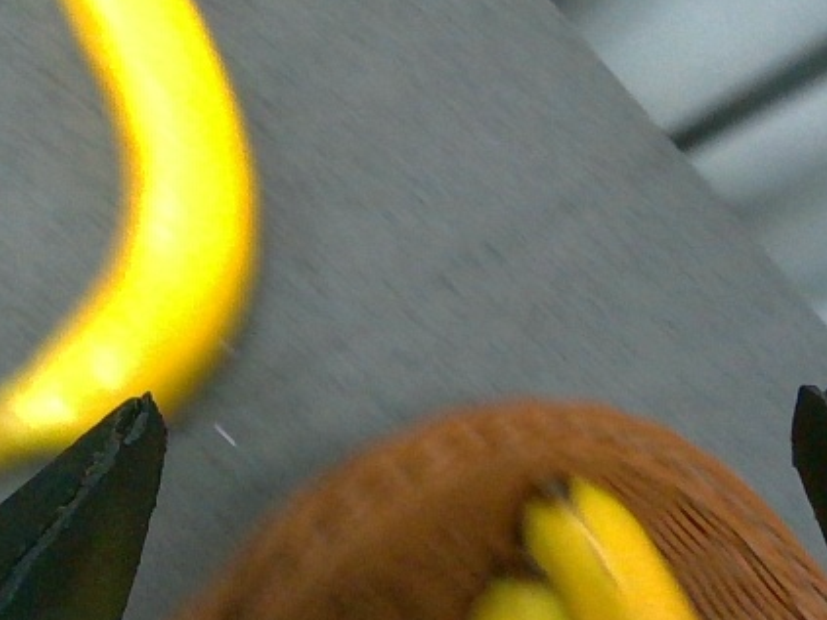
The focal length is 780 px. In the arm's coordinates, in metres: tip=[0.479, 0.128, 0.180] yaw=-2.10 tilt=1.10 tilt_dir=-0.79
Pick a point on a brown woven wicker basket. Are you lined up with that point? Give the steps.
Brown woven wicker basket: at (362, 613)
Going straight down, the gripper lands at: (152, 552)
Error right in the image ~ 0.061 m
Error up in the image ~ -0.014 m
Image right, in the arm's axes = (cos(yaw), sin(yaw)) = (cos(-2.10), sin(-2.10)) = (-0.505, -0.863)
Image up, in the arm's axes = (-sin(yaw), cos(yaw)) = (0.863, -0.505)
Move = error right * image right + error up * image up = 0.061 * (-0.505, -0.863) + (-0.014) * (0.863, -0.505) = (-0.043, -0.046) m
Goal = tip + move = (0.479, 0.128) + (-0.043, -0.046) = (0.436, 0.082) m
Distance to move = sqrt((-0.043)**2 + (-0.046)**2) = 0.063 m
Lined up (within 0.02 m)? 0.063 >= 0.02, so no
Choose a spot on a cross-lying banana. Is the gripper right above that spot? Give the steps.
Cross-lying banana: at (618, 619)
Going straight down, the gripper lands at: (152, 552)
Error right in the image ~ 0.133 m
Error up in the image ~ -0.014 m
Image right, in the arm's axes = (cos(yaw), sin(yaw)) = (cos(-2.10), sin(-2.10)) = (-0.505, -0.863)
Image up, in the arm's axes = (-sin(yaw), cos(yaw)) = (0.863, -0.505)
Move = error right * image right + error up * image up = 0.133 * (-0.505, -0.863) + (-0.014) * (0.863, -0.505) = (-0.079, -0.108) m
Goal = tip + move = (0.479, 0.128) + (-0.079, -0.108) = (0.400, 0.020) m
Distance to move = sqrt((-0.079)**2 + (-0.108)**2) = 0.134 m
Lined up (within 0.02 m)? 0.134 >= 0.02, so no
